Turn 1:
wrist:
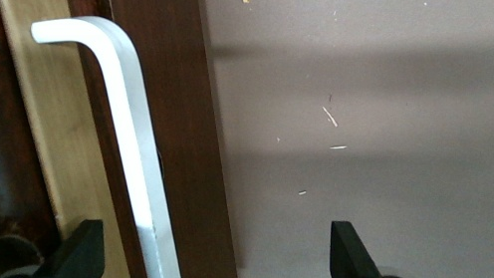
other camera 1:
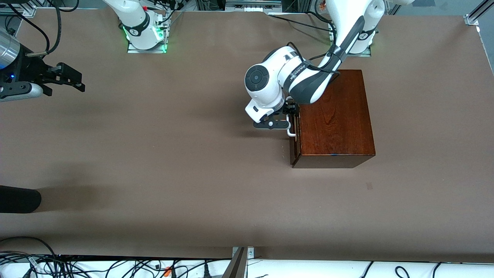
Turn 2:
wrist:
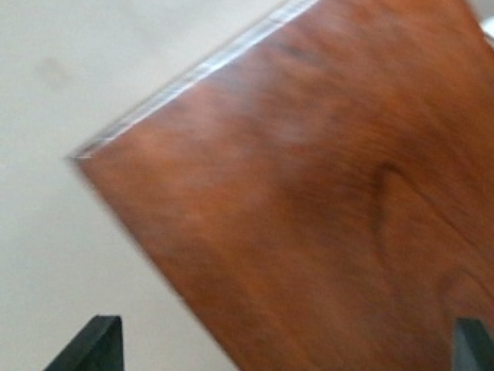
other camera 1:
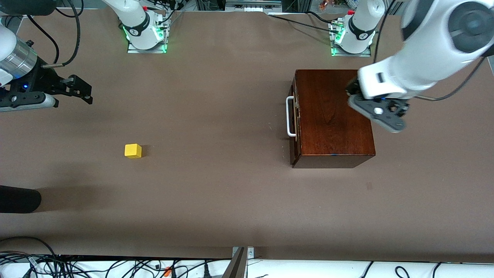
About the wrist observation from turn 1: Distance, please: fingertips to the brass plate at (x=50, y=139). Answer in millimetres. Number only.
77
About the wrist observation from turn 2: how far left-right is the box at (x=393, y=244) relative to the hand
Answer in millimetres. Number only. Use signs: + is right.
54
